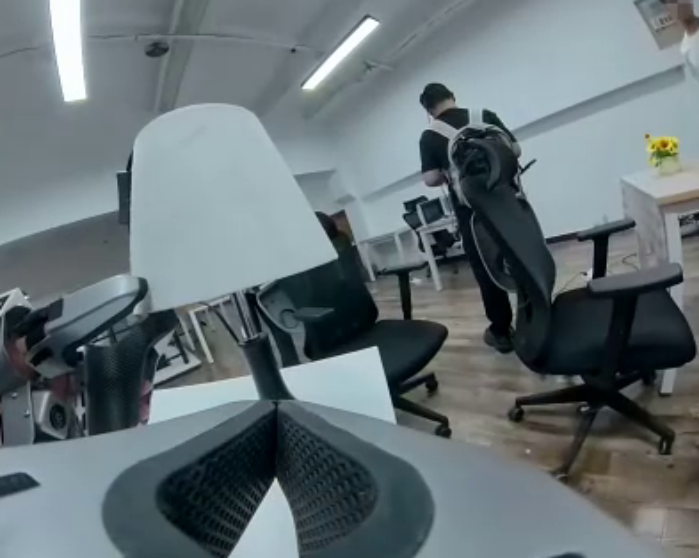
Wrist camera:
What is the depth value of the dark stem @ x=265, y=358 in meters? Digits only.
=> 0.27
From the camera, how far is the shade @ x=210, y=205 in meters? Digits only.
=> 0.18
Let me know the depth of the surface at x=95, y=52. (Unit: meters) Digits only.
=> 1.37
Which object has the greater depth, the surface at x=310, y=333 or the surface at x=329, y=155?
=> surface at x=329, y=155
